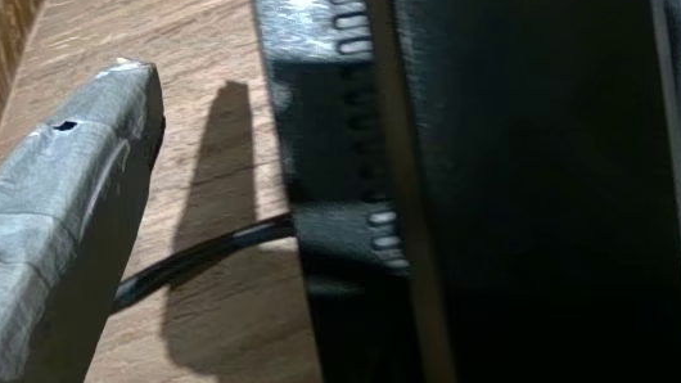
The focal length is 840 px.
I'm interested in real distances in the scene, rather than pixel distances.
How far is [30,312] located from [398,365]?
79 mm

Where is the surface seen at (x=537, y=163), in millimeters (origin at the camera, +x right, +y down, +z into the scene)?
(28, -4, 116)

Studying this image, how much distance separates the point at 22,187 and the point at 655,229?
0.084m

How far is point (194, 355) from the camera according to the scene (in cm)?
19.9

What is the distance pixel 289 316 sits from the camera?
7.62 inches

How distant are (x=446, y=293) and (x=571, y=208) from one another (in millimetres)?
21

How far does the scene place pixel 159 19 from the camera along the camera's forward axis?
19.1cm

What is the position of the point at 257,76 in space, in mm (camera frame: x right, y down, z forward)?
(-18, -26, 188)

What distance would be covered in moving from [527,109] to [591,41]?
0.52 inches

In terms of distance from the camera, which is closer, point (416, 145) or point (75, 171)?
point (75, 171)

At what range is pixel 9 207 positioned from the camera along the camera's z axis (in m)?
0.076

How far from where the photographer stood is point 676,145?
4.69 inches

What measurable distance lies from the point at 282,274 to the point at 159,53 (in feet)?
0.188

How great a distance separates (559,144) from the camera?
0.115m

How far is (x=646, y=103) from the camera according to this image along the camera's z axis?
0.115 meters

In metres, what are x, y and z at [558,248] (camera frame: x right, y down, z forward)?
(0.031, 0.008, 0.116)

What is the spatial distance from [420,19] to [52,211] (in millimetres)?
60

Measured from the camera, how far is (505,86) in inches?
4.53

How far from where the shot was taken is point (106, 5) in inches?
7.57
